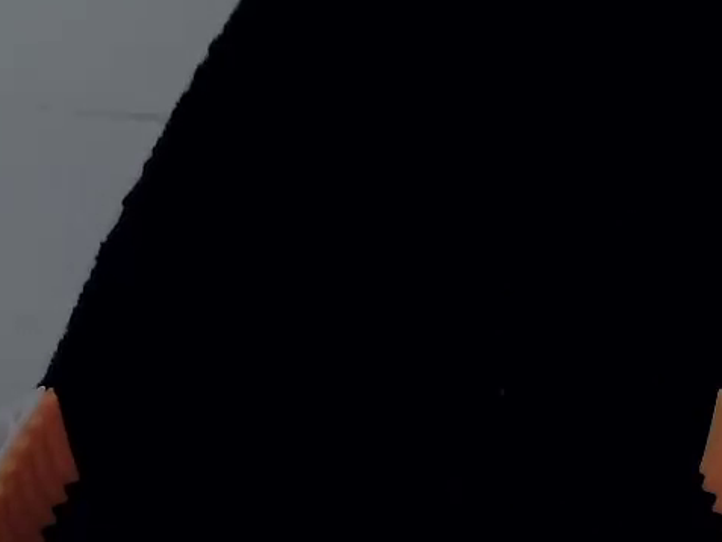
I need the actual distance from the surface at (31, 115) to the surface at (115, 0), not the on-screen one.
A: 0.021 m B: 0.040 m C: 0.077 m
C: 0.077 m
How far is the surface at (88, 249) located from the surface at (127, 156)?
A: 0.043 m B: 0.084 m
A: 0.043 m
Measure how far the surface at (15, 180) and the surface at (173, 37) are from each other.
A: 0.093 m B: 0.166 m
A: 0.093 m
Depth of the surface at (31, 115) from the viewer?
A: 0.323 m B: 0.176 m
A: 0.323 m
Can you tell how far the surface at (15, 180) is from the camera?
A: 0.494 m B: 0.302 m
B: 0.302 m
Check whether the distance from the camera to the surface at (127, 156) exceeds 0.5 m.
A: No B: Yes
A: No
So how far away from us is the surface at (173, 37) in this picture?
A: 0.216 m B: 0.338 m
B: 0.338 m
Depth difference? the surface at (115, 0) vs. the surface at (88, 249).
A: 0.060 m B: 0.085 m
B: 0.085 m
